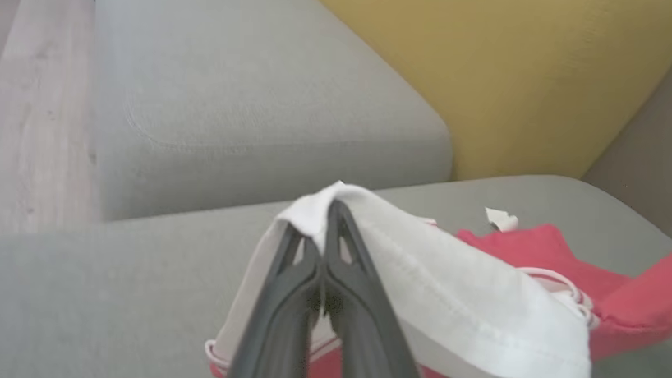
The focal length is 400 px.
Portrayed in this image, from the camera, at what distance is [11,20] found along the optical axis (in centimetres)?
125.4

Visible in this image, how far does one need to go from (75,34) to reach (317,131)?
1.207 metres

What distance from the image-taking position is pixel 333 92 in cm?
65.3

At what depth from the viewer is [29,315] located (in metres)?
0.249

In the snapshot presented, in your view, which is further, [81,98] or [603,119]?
[81,98]

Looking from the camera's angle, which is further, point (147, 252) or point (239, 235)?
point (239, 235)

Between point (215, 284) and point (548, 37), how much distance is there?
61.3 centimetres

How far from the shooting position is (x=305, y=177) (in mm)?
576

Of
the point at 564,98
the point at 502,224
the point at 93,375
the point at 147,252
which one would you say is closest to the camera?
the point at 93,375

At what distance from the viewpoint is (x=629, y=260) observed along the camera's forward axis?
1.590 feet

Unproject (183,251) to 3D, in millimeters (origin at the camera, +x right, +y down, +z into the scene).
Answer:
(-124, 51, 324)

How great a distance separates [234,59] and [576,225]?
1.780 ft

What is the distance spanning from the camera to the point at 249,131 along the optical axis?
538mm

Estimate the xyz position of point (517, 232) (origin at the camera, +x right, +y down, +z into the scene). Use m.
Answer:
(0.201, 0.047, 0.452)

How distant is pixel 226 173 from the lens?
52.0 cm

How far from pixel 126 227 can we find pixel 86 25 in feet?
4.631

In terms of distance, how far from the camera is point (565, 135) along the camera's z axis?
713 mm
